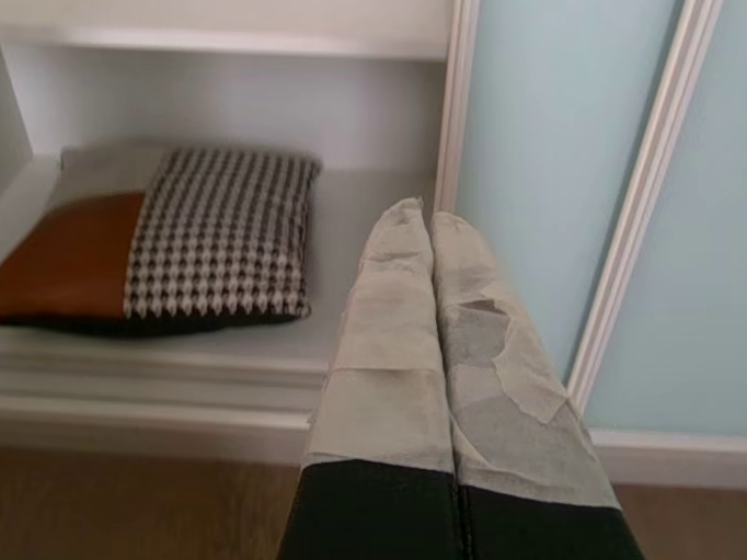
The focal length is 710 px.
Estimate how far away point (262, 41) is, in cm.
67.9
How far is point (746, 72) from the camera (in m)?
0.580
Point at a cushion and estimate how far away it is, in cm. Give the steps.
Pixel: (163, 248)
Edge pixels: (26, 237), (306, 246)
Size in pixels = sqrt((306 - 26)^2 + (246 - 237)^2) = 280 px
True size: about 38.8 cm
Depth = focal length * true size / size in pixels = 710 * 38.8 / 280 = 98.4 cm
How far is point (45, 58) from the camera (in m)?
1.215
